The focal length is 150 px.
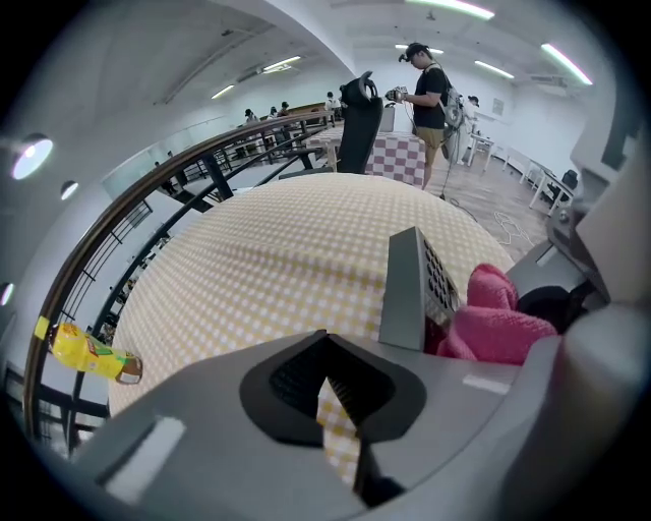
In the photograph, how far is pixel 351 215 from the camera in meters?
0.36

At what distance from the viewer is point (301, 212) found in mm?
396

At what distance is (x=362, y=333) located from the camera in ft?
0.64

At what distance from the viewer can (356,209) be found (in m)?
0.38

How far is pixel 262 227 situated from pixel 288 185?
9.38 inches

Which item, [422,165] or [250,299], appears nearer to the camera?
[250,299]

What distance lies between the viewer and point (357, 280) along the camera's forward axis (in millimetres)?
248

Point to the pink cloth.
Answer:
(498, 319)

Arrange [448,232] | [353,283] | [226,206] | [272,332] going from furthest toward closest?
[226,206]
[448,232]
[353,283]
[272,332]

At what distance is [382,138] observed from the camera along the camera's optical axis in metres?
1.08

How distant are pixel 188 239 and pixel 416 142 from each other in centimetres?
163.5

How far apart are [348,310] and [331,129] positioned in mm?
2217

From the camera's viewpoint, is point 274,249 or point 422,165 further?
point 422,165

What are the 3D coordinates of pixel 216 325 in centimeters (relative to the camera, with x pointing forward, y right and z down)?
(22.2, -19.0, 11.8)

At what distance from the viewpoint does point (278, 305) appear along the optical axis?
0.23 meters

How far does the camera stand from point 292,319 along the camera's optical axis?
0.718ft

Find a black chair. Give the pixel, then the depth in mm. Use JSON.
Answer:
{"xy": [358, 123], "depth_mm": 702}

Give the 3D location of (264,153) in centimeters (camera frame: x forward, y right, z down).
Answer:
(108.5, -50.3, -87.1)

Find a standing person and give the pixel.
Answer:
[427, 97]

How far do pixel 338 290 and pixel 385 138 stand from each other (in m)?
1.45
